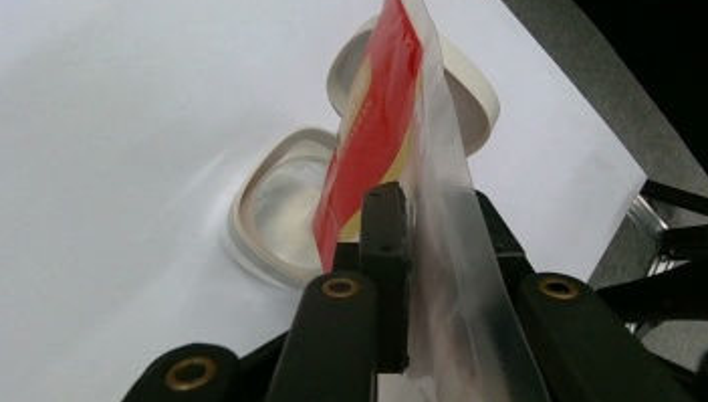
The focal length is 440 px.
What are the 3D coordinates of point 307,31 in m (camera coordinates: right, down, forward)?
(-0.036, -0.133, 0.349)

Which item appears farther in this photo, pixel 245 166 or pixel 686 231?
pixel 686 231

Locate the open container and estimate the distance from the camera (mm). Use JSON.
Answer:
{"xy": [279, 209], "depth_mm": 318}

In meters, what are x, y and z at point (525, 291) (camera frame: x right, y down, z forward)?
(0.029, 0.015, 0.071)

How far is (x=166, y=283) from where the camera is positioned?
0.934 feet

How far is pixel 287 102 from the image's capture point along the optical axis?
0.334 metres

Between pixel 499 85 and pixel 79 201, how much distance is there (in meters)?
0.345

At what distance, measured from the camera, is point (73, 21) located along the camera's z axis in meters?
0.295

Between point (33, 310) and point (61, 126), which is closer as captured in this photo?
point (33, 310)

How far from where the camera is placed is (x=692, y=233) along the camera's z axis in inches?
51.64

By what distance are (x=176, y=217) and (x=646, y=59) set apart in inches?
52.13

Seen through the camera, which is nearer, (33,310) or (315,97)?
(33,310)

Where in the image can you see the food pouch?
[394, 142]

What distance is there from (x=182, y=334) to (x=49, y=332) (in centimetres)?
7.2

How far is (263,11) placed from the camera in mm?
340

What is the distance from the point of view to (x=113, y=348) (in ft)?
0.884

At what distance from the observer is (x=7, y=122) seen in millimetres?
272

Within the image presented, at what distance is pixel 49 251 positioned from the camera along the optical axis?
0.267 meters
